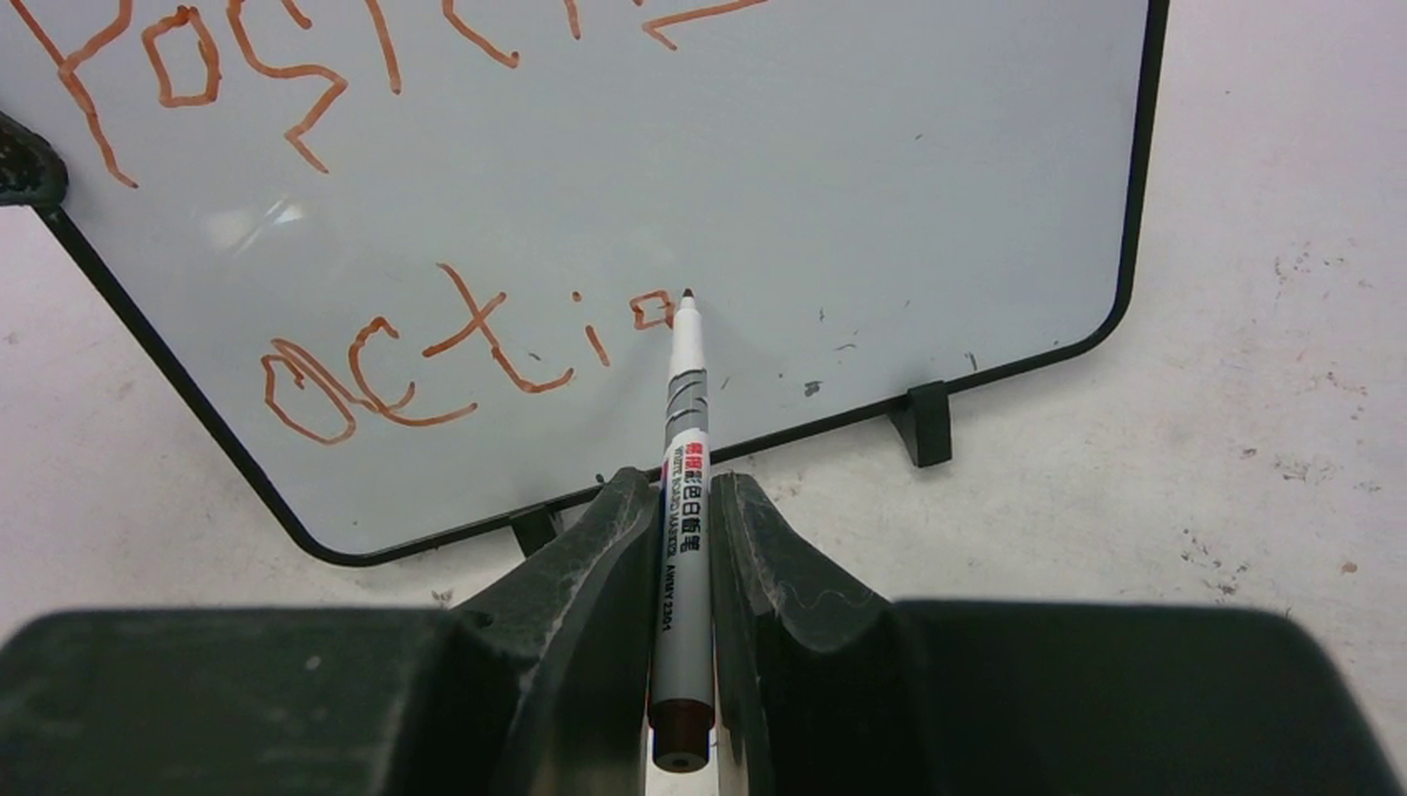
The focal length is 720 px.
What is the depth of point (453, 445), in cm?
23.3
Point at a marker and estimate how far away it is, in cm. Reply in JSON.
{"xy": [681, 664], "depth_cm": 10.2}
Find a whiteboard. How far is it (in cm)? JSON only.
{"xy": [407, 199], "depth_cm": 18.9}
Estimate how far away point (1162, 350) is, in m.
0.280
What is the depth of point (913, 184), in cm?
21.7
